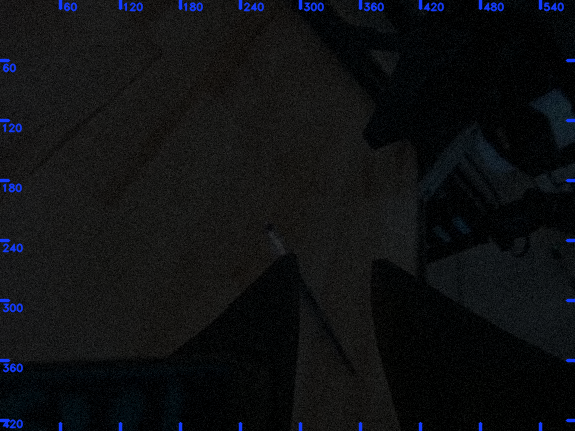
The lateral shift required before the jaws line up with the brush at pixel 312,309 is 3 mm left.
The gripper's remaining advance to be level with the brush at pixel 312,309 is 196 mm.
